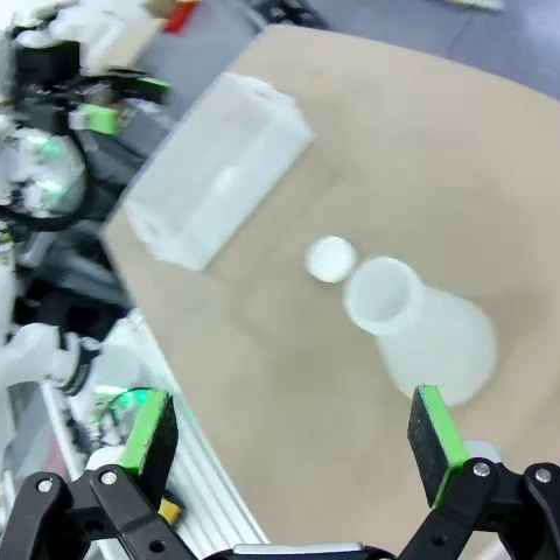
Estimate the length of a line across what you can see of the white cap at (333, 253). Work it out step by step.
True size: about 5.5 cm
Endpoints: (320, 280), (341, 238)
Size in the image = sqrt((341 - 320)^2 + (280 - 238)^2) = 47 px
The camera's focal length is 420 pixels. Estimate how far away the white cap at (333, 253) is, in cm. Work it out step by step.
Depth = focal length * true size / size in the image = 420 * 5.5 / 47 = 49.1 cm
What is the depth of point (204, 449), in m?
0.68
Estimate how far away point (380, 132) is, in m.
0.51
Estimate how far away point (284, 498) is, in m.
0.41
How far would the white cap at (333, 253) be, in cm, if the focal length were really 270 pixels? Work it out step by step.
Depth = focal length * true size / size in the image = 270 * 5.5 / 47 = 31.6 cm
